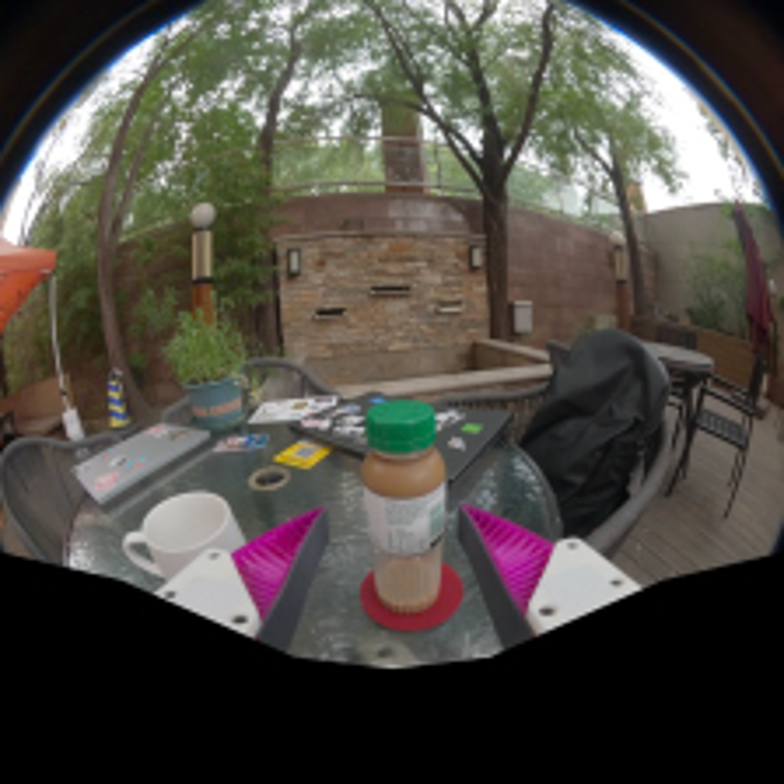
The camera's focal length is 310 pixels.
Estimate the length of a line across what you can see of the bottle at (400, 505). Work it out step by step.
True span ≈ 4.7 cm
Edge pixels: (365, 505), (442, 505)
Span in the image = 442 - 365 = 77 px
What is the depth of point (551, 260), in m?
4.047
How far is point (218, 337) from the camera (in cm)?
63.0
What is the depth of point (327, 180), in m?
3.054
